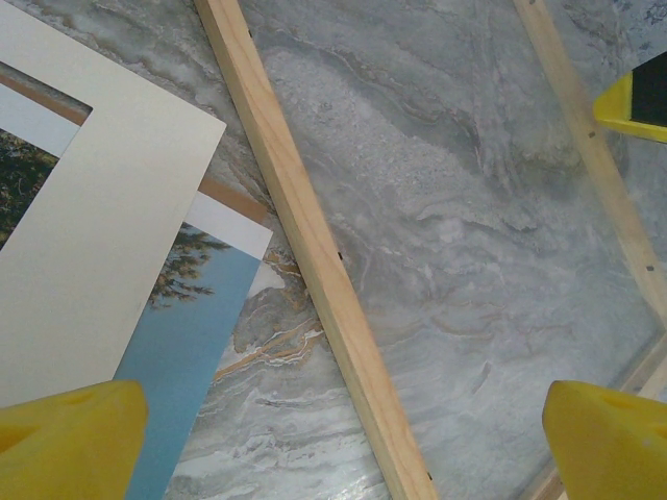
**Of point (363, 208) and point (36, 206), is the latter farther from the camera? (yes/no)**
No.

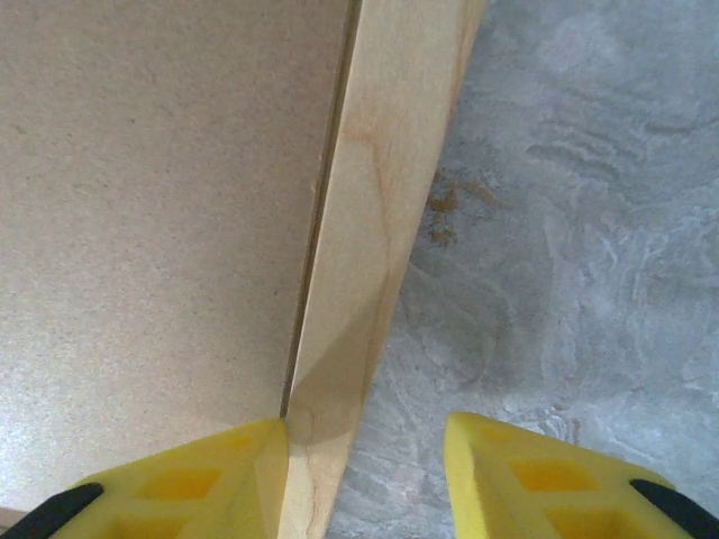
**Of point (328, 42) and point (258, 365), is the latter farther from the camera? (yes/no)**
Yes.

